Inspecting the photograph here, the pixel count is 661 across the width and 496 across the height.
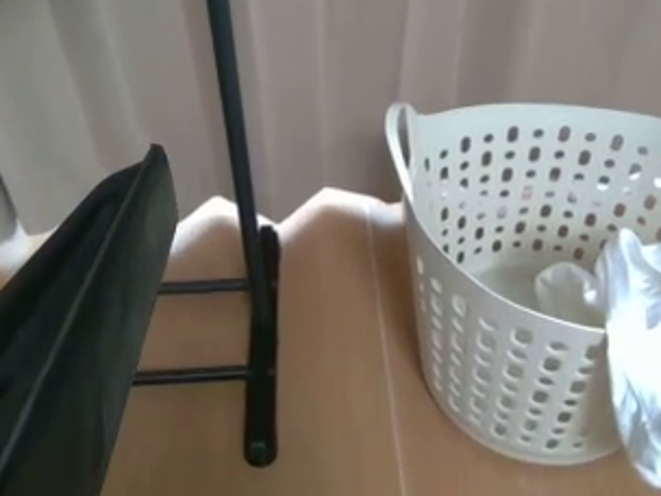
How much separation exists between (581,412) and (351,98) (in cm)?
60.0

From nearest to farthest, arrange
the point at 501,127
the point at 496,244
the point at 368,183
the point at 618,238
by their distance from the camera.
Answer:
the point at 618,238
the point at 501,127
the point at 496,244
the point at 368,183

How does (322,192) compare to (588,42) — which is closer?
(588,42)

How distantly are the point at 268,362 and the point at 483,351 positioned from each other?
0.350m

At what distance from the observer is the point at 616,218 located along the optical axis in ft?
3.245

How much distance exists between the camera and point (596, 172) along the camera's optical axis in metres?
0.966

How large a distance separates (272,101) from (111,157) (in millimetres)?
286

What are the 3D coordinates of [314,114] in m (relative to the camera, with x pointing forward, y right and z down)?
(1.153, -0.024, -0.218)

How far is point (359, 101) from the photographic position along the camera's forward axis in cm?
112.6

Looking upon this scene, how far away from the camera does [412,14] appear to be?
3.257 ft

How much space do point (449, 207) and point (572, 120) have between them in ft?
0.669

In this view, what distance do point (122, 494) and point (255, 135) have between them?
0.535 meters

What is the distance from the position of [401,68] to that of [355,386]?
47.1cm

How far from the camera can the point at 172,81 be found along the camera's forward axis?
1.077 m

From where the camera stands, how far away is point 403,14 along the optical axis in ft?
3.252

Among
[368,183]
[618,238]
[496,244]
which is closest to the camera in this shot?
[618,238]

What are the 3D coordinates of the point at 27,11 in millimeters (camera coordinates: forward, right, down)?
(976, -408, -320)

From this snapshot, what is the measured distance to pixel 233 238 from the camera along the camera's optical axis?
47.86 inches

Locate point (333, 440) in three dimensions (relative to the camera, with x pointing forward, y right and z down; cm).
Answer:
(95.0, 0.7, 25.1)

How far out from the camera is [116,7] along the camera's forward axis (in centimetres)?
95.5

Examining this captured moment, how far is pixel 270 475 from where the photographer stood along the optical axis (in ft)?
3.023

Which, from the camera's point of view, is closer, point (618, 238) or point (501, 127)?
point (618, 238)
